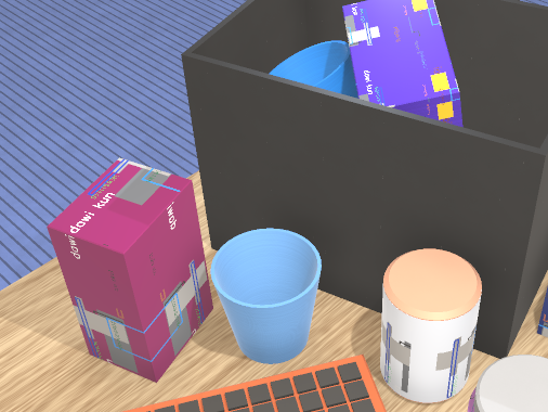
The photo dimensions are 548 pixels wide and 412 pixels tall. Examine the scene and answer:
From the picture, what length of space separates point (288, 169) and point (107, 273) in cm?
17.2

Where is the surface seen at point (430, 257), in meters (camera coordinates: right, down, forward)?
(0.121, 0.040, 0.638)

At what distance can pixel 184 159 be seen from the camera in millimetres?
2035

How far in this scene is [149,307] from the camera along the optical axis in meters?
0.655

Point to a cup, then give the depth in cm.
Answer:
[268, 281], 73.5 cm

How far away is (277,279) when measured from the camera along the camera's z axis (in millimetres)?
732

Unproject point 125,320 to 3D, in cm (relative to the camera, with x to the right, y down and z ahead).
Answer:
(-11.8, 9.1, 65.9)

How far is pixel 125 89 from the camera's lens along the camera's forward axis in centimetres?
228.8

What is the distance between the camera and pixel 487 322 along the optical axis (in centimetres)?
67.7

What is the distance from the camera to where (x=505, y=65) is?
748 mm

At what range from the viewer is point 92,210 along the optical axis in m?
0.637

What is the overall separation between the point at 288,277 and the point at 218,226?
0.102m

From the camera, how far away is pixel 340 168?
2.160 feet
